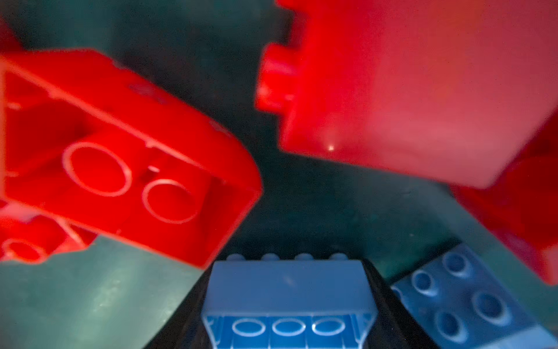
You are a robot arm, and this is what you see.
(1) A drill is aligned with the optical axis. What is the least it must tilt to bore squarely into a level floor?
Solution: About 34°.
